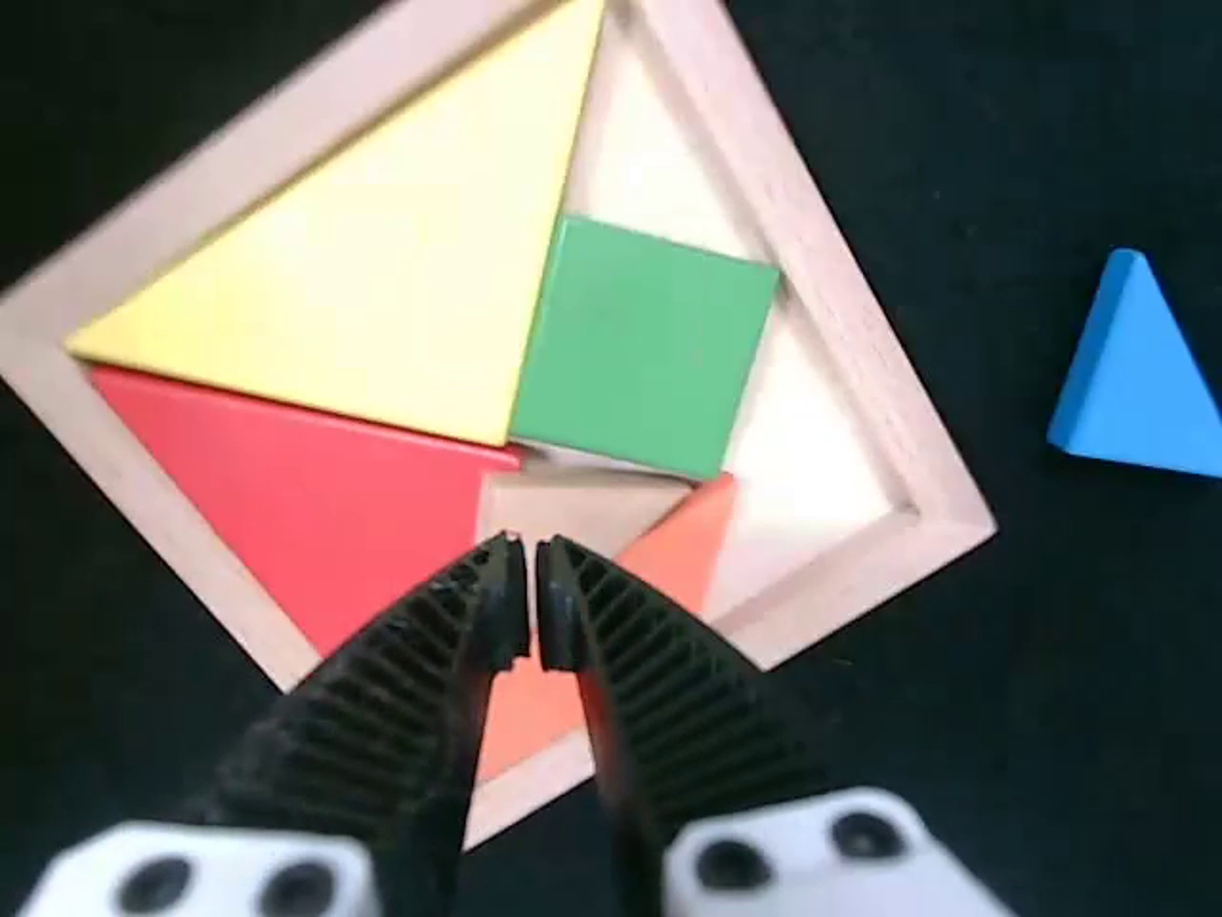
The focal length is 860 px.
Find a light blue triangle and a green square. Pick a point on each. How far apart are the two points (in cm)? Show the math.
Light blue triangle: at (1140, 379), depth ≈ 14.5 cm
Green square: at (640, 344), depth ≈ 14.1 cm
Gap in the image plane ≈ 8.4 cm
Depth gap = 14.5 − 14.1 = 0.4 cm
Total distance = √(gap in the image plane² + depth gap²) = √(8.4² + 0.4²) = 8.4 cm
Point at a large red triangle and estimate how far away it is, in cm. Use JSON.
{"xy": [289, 505], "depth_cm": 14.5}
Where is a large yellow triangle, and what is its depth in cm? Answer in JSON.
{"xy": [384, 268], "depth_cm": 13.8}
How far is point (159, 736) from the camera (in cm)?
16.0
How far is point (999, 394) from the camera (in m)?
0.153
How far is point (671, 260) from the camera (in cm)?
13.7
